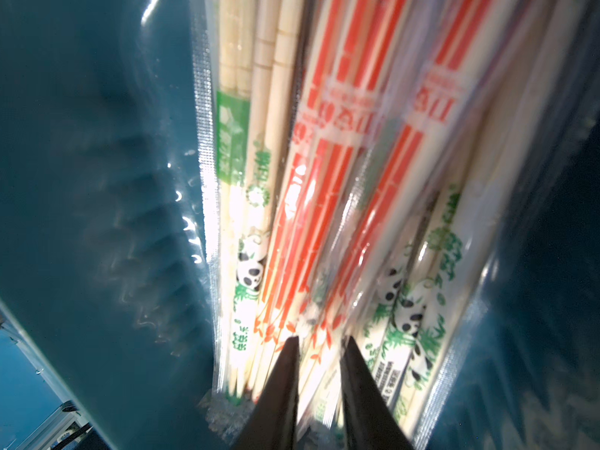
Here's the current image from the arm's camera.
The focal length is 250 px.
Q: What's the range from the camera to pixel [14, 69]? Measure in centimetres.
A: I'd estimate 6.7 cm.
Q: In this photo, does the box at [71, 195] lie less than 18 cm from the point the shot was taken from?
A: Yes
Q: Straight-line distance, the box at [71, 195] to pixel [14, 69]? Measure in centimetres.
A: 3.4 cm
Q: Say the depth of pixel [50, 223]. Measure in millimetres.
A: 84 mm, roughly.
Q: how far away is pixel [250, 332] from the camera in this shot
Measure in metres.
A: It's roughly 0.115 m from the lens.
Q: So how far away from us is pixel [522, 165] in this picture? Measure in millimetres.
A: It's about 57 mm away.
